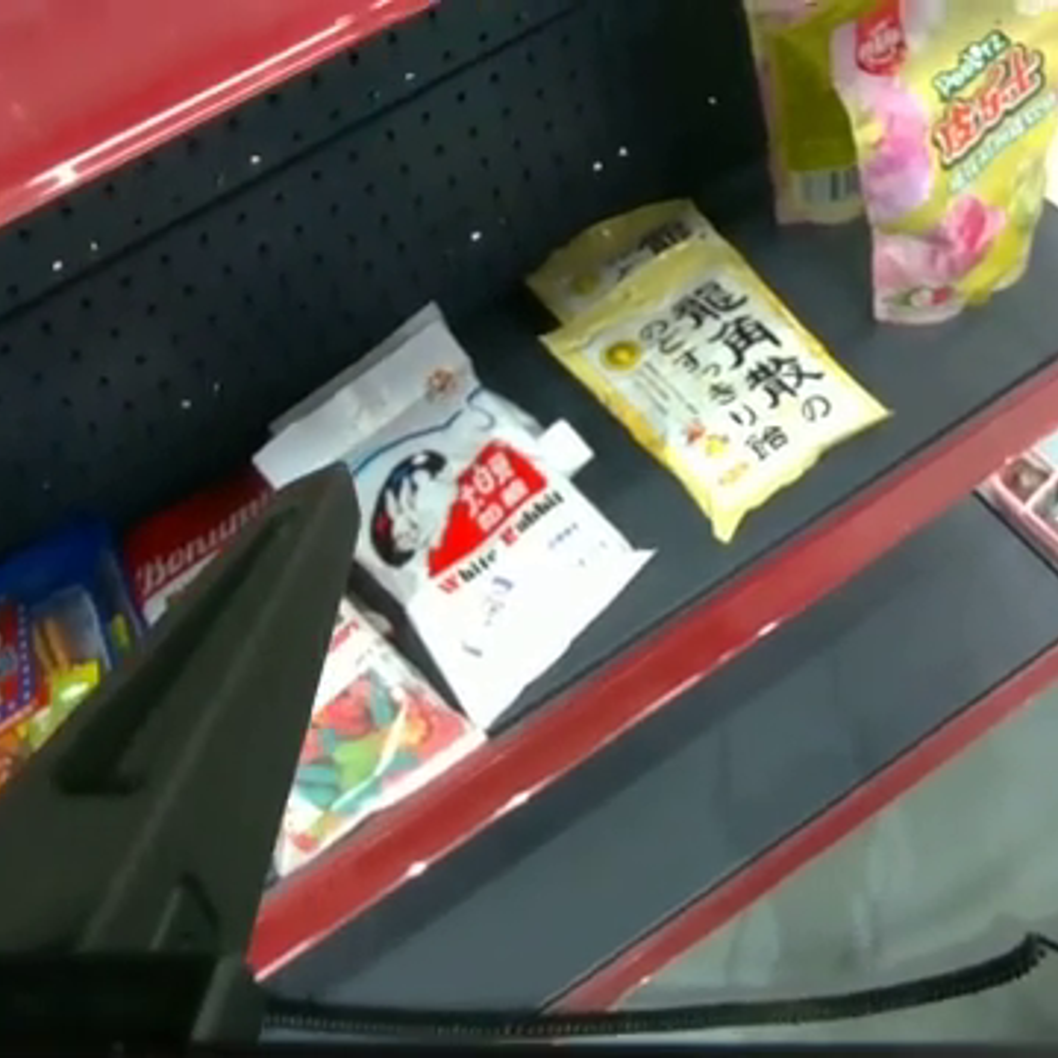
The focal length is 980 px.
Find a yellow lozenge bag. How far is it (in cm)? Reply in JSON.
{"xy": [695, 354], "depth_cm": 61.3}
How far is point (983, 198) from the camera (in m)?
0.578
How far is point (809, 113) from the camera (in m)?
0.609
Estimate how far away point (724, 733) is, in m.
0.929
